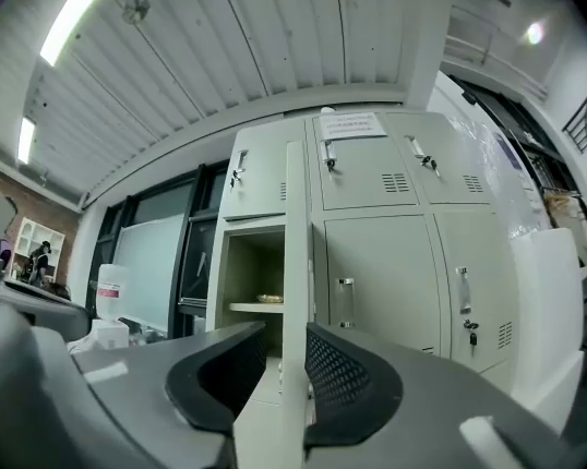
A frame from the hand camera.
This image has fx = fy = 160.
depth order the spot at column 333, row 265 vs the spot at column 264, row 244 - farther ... the spot at column 264, row 244
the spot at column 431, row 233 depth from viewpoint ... 34.4 cm
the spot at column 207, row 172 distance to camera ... 174.8 cm
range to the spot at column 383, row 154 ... 45.2 cm
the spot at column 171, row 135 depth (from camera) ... 155.0 cm
